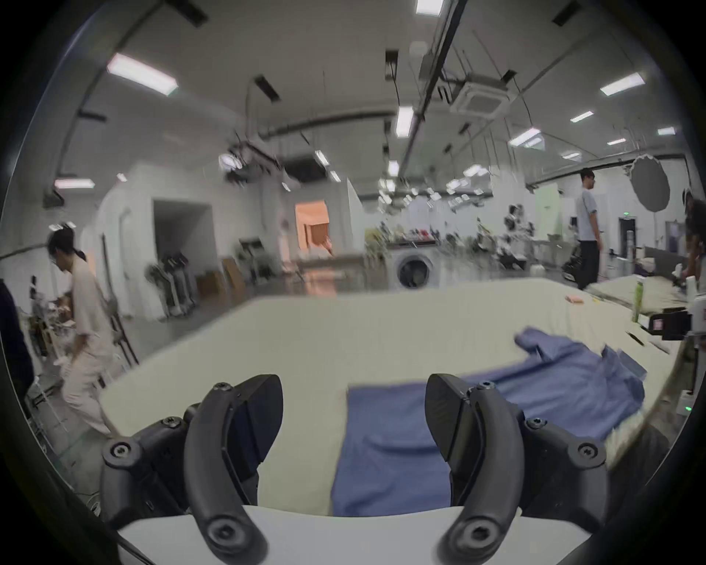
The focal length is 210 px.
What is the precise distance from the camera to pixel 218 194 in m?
4.770

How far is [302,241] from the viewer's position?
7312mm

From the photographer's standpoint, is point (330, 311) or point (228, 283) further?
point (228, 283)

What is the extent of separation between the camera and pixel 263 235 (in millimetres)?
6579

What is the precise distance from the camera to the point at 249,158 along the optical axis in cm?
544.4

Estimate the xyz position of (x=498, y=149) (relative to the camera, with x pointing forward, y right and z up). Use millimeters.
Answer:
(5153, 5104, 4713)

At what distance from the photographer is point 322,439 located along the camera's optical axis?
11.69 inches

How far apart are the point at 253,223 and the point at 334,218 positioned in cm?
280.8

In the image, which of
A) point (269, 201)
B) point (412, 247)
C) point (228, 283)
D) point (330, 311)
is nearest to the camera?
point (330, 311)

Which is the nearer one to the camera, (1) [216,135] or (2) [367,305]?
(2) [367,305]

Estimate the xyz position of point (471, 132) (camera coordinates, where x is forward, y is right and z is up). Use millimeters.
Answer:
(6204, 4851, 6198)

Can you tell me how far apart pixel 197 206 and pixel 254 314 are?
4.992 metres

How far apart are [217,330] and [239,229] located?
5.936 m

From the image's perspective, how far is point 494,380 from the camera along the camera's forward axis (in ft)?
1.209

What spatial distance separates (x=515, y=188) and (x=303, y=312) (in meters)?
8.029

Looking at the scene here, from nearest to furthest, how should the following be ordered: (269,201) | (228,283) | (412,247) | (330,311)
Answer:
(330,311) < (412,247) < (228,283) < (269,201)

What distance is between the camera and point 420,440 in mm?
270

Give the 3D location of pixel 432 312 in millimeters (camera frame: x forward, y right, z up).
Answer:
(850, 338, -129)

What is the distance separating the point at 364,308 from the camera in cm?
102.4

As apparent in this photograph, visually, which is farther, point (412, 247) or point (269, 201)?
point (269, 201)

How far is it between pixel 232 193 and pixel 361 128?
5.293 meters

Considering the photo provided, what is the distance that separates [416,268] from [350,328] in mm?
1703

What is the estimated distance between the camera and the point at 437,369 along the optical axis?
46.3 centimetres
